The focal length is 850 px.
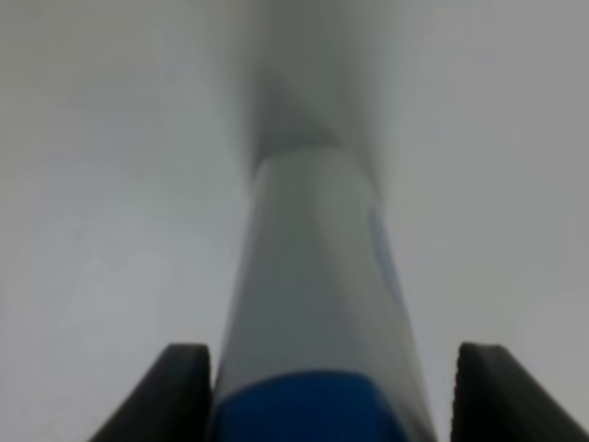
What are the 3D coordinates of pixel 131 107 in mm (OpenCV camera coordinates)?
(-38, -27, 202)

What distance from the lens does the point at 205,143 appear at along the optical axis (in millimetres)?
208

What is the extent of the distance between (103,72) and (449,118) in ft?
0.283

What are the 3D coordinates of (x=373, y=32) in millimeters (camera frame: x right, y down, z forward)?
(19, -45, 204)

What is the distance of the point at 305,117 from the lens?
210 mm

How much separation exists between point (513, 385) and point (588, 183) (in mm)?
141

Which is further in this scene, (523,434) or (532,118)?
(532,118)

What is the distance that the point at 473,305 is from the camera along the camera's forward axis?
241mm

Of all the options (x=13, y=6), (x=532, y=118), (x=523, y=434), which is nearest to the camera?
(x=523, y=434)

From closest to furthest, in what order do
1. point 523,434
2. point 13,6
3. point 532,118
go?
point 523,434 → point 13,6 → point 532,118

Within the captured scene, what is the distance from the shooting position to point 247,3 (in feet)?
0.644

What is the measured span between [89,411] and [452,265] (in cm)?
10.6

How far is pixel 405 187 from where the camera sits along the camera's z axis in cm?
22.2

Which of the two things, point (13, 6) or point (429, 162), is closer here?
point (13, 6)

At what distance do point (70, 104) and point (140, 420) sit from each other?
12.0cm

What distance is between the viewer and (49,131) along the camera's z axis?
0.201 m

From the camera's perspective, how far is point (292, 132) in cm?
21.1

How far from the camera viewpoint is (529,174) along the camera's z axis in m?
0.227

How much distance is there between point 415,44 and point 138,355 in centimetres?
10.8

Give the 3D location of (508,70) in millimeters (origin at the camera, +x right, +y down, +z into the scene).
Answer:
(54, -38, 214)

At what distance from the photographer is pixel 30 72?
0.195m

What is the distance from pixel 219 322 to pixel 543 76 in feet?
0.347

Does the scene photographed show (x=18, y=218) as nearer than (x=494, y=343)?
Yes
